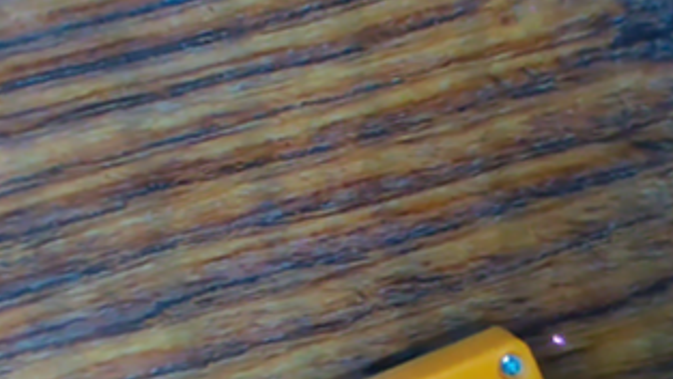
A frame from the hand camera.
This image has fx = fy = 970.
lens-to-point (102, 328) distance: 0.33 m.
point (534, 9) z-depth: 0.33 m.
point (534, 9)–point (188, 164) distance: 0.13 m.
